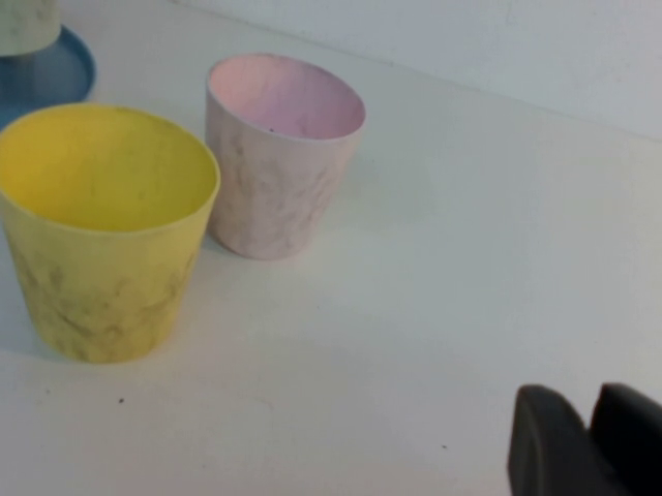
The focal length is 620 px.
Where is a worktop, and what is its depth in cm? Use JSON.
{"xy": [435, 259], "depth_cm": 39.2}
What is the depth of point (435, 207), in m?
0.435
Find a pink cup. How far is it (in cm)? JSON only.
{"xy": [281, 152], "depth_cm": 28.6}
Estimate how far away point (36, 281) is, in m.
0.229
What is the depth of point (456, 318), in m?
0.358
